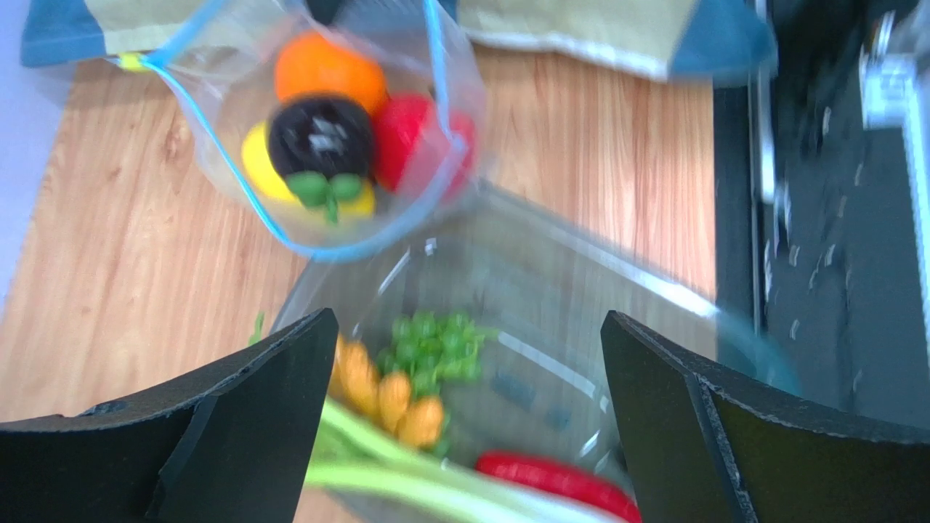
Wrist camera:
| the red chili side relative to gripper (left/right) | Right |
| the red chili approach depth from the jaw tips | 0.9 inches |
